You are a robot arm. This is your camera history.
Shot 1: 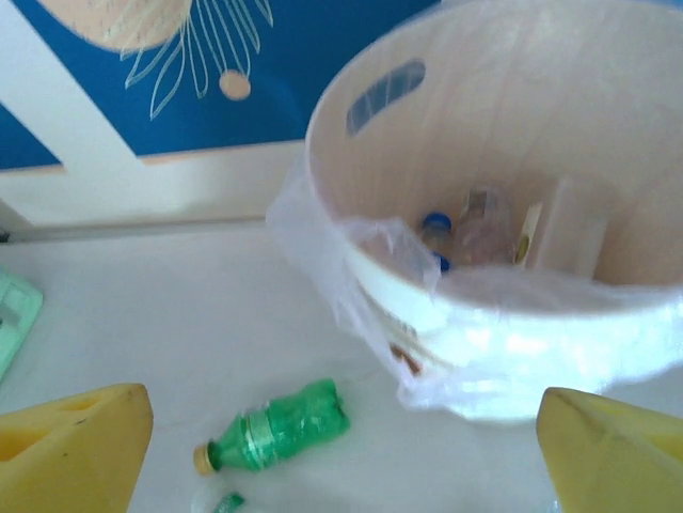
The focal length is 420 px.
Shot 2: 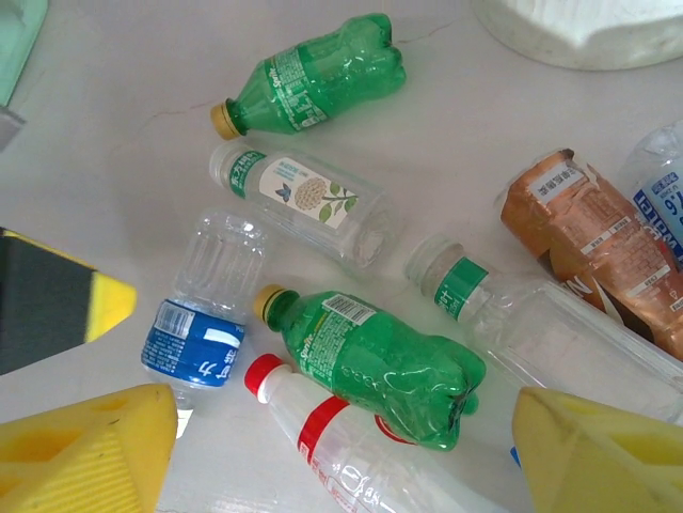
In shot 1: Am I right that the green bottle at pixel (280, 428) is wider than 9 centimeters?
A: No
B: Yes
A
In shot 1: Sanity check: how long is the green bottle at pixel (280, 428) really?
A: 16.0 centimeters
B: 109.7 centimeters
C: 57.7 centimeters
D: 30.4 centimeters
A
